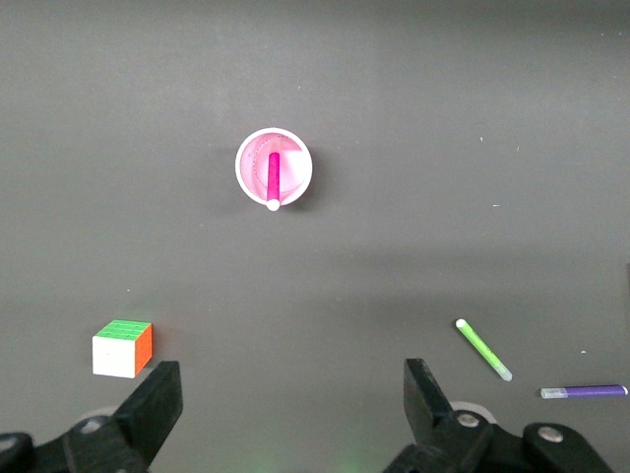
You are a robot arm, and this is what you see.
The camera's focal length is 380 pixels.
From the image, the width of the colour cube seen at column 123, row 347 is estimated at 8 centimeters.
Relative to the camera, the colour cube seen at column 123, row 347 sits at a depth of 54 centimeters.
